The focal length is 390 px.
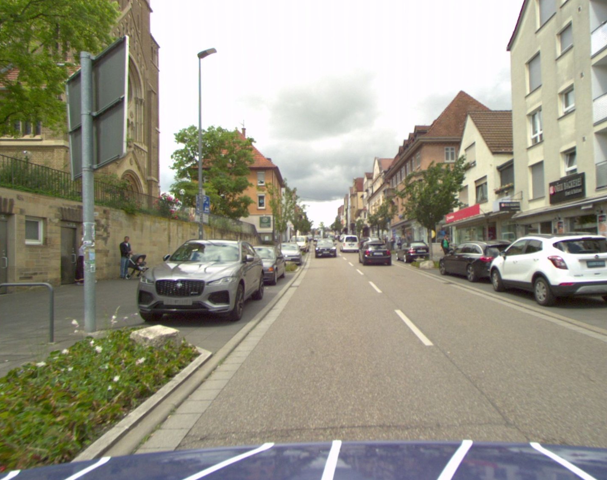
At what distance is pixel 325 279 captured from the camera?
1673cm

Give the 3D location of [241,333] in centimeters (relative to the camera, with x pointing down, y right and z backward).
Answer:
(176, -112, -736)

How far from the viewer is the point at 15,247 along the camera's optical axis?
39.8 feet

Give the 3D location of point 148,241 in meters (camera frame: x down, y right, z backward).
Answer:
(0.12, -7.10, -18.74)

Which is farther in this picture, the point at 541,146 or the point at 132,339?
the point at 541,146

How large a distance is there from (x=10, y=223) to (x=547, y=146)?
2139 cm

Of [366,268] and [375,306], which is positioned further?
[366,268]

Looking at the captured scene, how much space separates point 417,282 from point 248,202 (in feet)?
106

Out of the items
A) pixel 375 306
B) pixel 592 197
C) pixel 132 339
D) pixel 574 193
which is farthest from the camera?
pixel 574 193

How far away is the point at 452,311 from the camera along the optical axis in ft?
27.0

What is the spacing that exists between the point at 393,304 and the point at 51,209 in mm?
11451

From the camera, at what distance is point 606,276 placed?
7.44 m

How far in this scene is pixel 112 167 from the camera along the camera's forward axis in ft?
21.2

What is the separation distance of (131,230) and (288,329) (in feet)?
40.3

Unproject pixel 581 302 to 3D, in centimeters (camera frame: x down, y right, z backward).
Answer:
(150, 670, -863)

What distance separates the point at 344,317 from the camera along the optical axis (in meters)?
8.09

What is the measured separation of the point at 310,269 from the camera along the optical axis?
74.0 ft

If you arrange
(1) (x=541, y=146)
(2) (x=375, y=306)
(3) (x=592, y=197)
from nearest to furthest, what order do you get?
(2) (x=375, y=306) → (3) (x=592, y=197) → (1) (x=541, y=146)

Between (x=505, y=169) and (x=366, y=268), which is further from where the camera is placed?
(x=505, y=169)

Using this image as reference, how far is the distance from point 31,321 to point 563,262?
11.3m

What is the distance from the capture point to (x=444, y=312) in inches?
321

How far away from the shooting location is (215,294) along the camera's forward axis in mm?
7175

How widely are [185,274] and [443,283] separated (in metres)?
9.55
